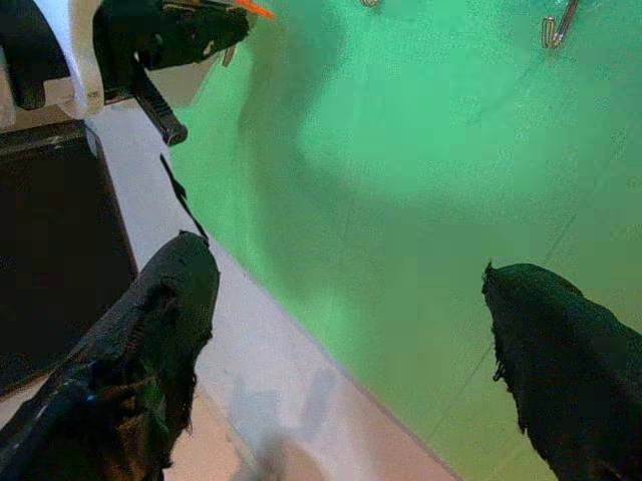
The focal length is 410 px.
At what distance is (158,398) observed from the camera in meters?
0.07

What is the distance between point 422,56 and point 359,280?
15.7 centimetres

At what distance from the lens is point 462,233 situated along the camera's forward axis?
215mm

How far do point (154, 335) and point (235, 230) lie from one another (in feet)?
1.12

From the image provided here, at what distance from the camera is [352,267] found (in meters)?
0.29

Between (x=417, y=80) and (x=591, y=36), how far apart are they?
0.07m

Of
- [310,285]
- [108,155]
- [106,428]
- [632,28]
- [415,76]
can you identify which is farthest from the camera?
[108,155]

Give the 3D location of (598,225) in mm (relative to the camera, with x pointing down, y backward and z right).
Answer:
(-5, -168, 116)

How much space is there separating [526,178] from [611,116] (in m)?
0.04

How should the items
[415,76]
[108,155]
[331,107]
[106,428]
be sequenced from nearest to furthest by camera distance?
1. [106,428]
2. [415,76]
3. [331,107]
4. [108,155]

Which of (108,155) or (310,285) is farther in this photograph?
(108,155)

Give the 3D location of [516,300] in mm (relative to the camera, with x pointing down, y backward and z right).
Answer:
(13, -86, 42)

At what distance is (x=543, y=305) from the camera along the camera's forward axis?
7.8cm

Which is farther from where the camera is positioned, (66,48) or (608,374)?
(66,48)

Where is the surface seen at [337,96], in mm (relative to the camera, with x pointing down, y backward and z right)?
(-83, -239, 11)

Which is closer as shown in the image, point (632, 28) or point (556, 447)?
point (556, 447)

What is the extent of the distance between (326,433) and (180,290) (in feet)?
1.41

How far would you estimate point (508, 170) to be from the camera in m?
0.18

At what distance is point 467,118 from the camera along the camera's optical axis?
0.19 metres

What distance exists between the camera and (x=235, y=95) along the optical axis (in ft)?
1.01

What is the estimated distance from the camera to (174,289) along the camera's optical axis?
0.245ft

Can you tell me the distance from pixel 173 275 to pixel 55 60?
5.27 inches

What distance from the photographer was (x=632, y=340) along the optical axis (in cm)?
6.6
